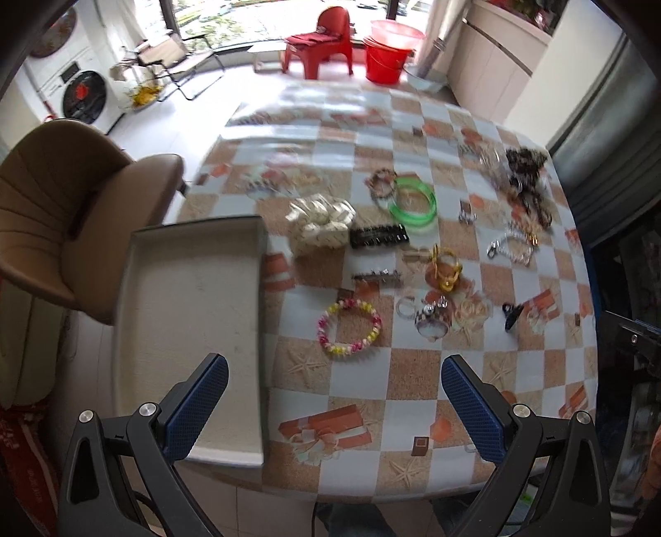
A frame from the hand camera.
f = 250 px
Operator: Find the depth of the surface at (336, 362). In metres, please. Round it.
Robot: The camera is 0.28 m from the surface at (336, 362).
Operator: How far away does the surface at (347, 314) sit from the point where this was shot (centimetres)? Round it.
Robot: 30 cm, roughly.
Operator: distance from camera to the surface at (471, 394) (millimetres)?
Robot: 82 mm or so.
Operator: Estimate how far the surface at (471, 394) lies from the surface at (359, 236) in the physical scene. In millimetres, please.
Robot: roughly 263 mm
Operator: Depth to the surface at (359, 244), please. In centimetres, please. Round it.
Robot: The depth is 32 cm.
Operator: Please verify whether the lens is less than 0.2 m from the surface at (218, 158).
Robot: no
